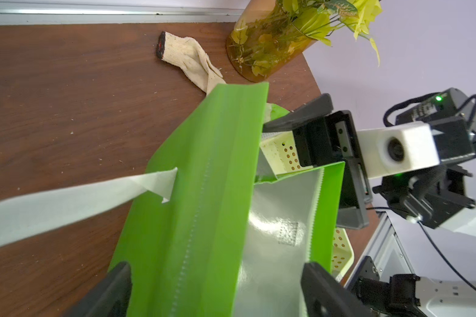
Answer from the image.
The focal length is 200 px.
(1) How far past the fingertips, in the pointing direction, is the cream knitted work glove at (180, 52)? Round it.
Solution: 40 cm.
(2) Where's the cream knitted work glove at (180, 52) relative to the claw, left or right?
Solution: For the cream knitted work glove at (180, 52), it's left.
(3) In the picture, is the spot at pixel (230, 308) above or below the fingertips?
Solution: The spot at pixel (230, 308) appears below the fingertips in the picture.
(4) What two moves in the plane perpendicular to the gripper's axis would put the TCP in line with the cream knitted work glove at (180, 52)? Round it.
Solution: Aligning the claw with the cream knitted work glove at (180, 52) in the gripper's frame takes 7 cm left and 6 cm up.
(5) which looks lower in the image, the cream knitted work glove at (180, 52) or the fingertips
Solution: In the image, the fingertips appear lower than the cream knitted work glove at (180, 52).
